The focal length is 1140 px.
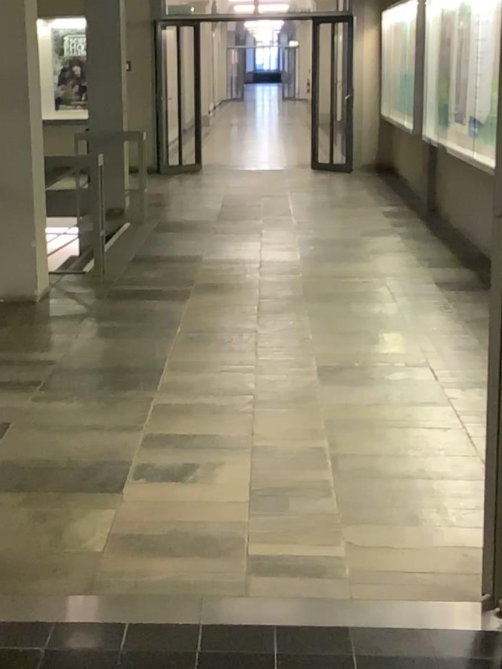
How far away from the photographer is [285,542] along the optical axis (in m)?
3.68

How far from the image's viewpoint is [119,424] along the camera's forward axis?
4806 millimetres

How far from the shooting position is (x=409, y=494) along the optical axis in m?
4.08

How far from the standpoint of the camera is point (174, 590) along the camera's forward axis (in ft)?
11.0

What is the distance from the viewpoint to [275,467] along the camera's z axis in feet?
14.2
